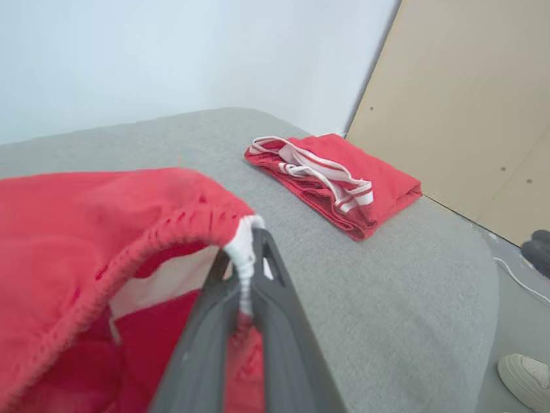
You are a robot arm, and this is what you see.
Say whether the spot at pixel [349, 132] sits closer to the lens than the panel at [528, 80] does.
a: Yes b: No
b
How much distance separates the camera from the spot at pixel [446, 377]?
a: 60.4 centimeters b: 16.1 centimeters c: 38.9 centimeters d: 25.0 centimeters
d
Hey, which is nearer the camera, the spot at pixel [37, 160] or the spot at pixel [518, 152]?
a: the spot at pixel [518, 152] b: the spot at pixel [37, 160]
b
Find the distance between the spot at pixel [446, 107] and the camera.
a: 110.6 centimeters b: 11.5 centimeters c: 52.0 centimeters d: 24.5 centimeters
a
